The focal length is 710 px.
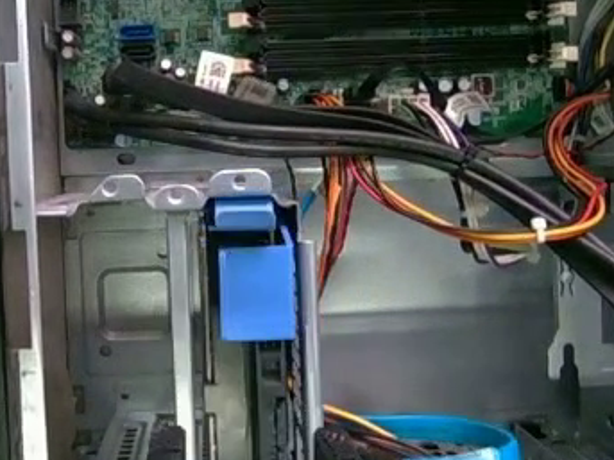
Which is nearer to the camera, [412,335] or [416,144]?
[416,144]

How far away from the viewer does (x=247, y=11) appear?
0.316 meters

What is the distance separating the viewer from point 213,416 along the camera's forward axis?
208 millimetres

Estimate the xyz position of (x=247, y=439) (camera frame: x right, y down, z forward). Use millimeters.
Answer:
(-18, 61, 210)

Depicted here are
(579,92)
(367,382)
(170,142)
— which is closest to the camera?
(170,142)

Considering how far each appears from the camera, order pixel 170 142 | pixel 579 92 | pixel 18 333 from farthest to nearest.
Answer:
1. pixel 579 92
2. pixel 170 142
3. pixel 18 333

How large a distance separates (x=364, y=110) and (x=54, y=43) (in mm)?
145

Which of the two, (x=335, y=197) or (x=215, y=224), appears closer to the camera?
(x=215, y=224)

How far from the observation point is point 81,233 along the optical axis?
1.122 ft

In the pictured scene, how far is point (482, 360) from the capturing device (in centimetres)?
37.9

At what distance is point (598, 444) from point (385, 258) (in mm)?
130

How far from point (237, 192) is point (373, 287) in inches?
7.24

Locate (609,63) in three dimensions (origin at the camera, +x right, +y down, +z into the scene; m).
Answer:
(0.138, -0.077, 0.341)

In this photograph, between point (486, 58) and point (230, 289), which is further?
point (486, 58)

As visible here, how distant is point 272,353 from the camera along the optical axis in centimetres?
20.8

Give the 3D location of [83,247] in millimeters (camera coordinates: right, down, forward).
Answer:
(-111, 9, 342)

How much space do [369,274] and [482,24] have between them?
0.133m

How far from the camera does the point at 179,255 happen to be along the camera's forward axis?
7.90 inches

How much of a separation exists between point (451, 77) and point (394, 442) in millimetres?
174

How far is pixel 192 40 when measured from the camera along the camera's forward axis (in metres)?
0.326

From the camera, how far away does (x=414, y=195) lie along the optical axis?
0.366 m

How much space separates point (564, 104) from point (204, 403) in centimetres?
21.4

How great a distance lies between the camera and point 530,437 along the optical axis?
363mm
